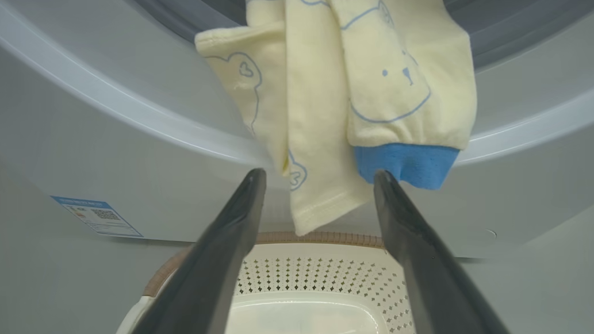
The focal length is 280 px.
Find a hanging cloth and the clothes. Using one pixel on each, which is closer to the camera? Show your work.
Hanging cloth: pixel (308, 207), depth: about 17.8 cm
Clothes: pixel (354, 69), depth: about 14.2 cm
Depths: 14.2 < 17.8
Closer to the camera: clothes
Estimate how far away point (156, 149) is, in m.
0.224
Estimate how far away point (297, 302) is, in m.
0.372
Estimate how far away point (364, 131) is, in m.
0.151
